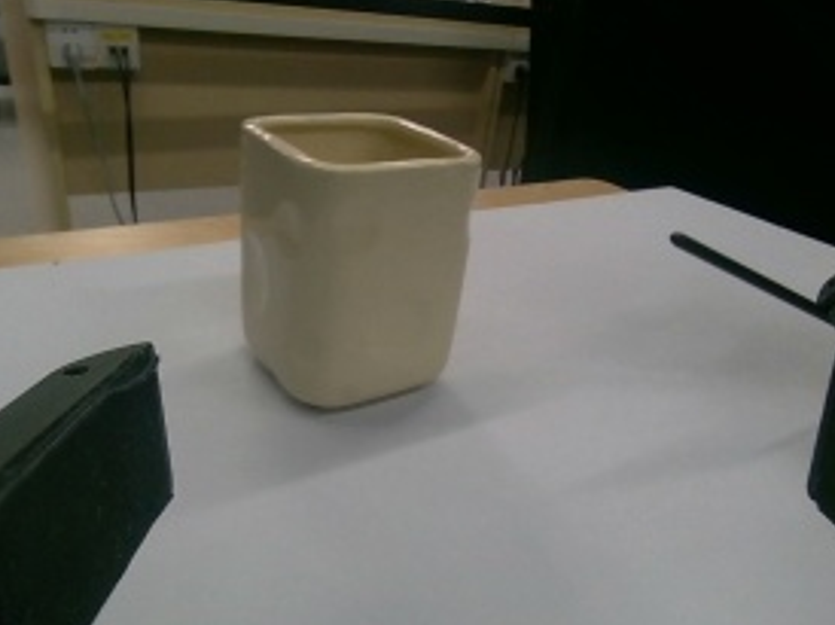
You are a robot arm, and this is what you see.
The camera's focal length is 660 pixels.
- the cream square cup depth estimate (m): 0.25
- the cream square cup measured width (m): 0.10
